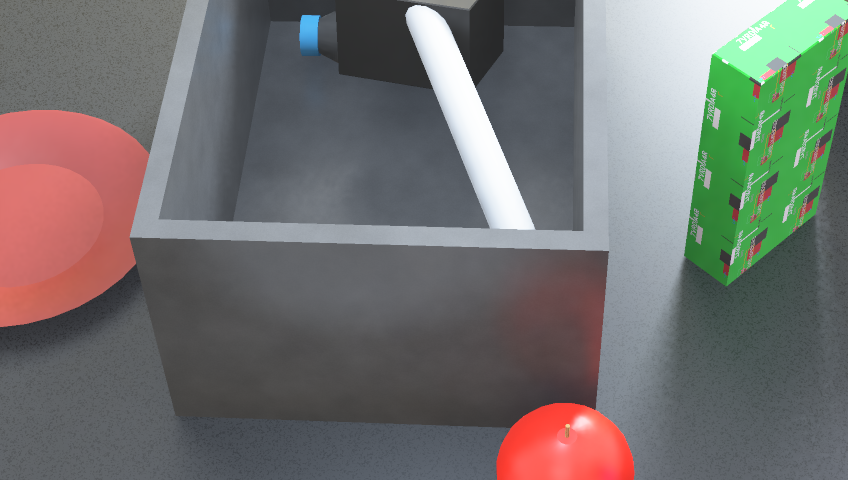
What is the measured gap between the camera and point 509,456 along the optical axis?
91.3 cm

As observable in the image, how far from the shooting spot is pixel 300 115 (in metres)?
1.18

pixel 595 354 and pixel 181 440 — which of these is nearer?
pixel 595 354

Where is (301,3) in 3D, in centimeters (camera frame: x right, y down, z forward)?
(-9.3, -18.0, 123.0)

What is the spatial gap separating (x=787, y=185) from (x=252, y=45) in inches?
15.53

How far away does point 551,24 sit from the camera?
123.0cm

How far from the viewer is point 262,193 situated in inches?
44.40

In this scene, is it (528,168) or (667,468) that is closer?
(667,468)

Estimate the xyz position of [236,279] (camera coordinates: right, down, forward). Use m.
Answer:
(-0.105, 0.022, 0.904)

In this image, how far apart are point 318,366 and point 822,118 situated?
1.155 feet

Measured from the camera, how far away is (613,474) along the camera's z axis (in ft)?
2.96

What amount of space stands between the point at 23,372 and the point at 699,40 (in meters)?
0.55

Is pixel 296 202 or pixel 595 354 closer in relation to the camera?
pixel 595 354

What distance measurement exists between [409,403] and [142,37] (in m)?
0.42

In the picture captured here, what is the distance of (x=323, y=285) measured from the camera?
903mm

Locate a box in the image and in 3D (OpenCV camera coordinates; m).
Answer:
(766, 134), at (0.205, -0.063, 0.970)

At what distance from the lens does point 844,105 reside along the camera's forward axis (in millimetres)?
1170

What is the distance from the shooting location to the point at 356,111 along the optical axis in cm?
117.8
